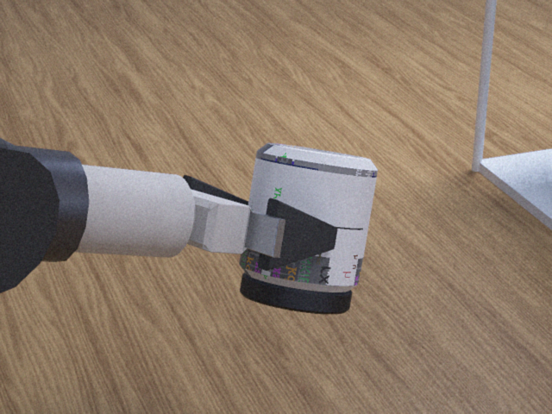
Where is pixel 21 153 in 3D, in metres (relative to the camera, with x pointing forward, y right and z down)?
(0.642, -0.133, -0.028)

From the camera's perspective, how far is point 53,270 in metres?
1.307

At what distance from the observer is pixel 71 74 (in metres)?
1.850

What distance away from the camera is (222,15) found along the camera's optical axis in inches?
83.64

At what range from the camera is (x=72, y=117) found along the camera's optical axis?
169.5 centimetres

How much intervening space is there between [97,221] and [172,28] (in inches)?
54.58

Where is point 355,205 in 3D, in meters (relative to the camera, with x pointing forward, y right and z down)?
(0.796, 0.052, -0.001)

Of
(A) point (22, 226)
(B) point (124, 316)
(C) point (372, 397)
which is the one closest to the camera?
(A) point (22, 226)

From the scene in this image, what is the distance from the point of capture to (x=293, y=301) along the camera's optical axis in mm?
794

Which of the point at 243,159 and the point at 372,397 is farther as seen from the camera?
the point at 243,159

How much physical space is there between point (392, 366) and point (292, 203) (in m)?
0.403

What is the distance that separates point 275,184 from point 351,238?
0.061m

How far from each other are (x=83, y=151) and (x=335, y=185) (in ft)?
2.813

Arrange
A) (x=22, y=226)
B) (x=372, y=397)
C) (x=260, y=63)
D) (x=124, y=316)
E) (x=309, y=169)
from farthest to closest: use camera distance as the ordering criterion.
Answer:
1. (x=260, y=63)
2. (x=124, y=316)
3. (x=372, y=397)
4. (x=309, y=169)
5. (x=22, y=226)

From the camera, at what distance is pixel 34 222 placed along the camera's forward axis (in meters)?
0.663

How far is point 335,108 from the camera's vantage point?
5.694 ft

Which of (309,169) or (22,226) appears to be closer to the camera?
(22,226)

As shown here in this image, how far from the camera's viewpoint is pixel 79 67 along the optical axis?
1878mm

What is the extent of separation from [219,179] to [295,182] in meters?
0.736

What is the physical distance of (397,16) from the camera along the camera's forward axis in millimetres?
2124

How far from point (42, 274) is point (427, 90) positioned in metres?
0.730

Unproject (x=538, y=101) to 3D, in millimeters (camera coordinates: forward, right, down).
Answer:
(1766, 377, -152)

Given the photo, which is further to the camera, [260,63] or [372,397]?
[260,63]
